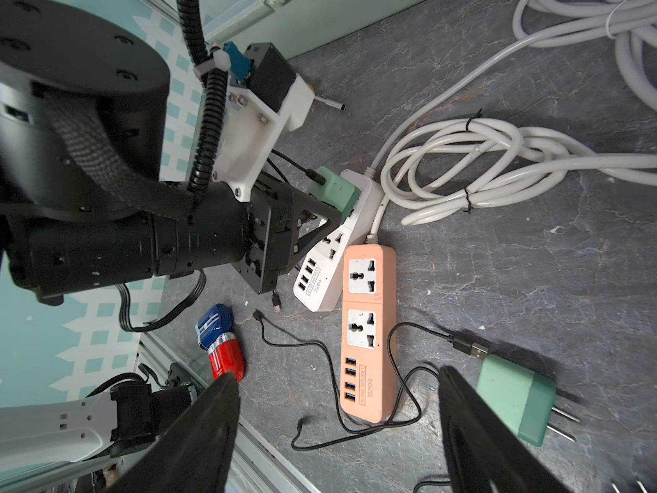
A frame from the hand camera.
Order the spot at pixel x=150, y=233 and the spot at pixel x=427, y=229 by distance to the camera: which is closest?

The spot at pixel x=150, y=233 sits closer.

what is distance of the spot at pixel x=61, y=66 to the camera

It's 9.4 cm away.

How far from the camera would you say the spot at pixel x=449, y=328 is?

25.8 cm from the camera.

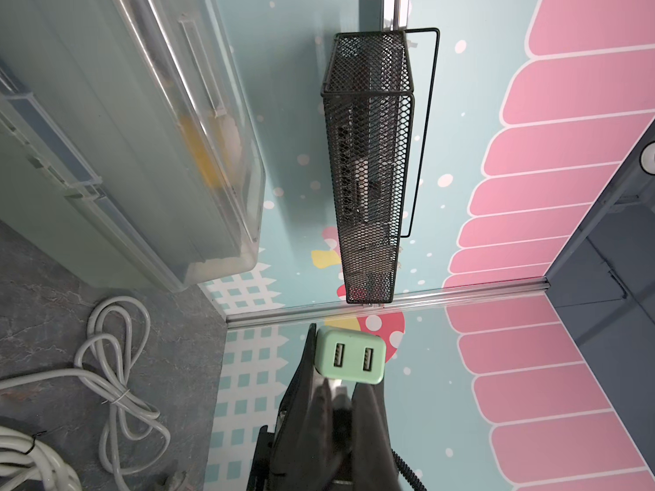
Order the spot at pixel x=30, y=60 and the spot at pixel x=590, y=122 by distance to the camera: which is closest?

The spot at pixel x=30, y=60 sits closer.

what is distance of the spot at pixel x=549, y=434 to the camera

It's 64.1 cm away.

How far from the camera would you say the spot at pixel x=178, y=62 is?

22.9 cm from the camera.

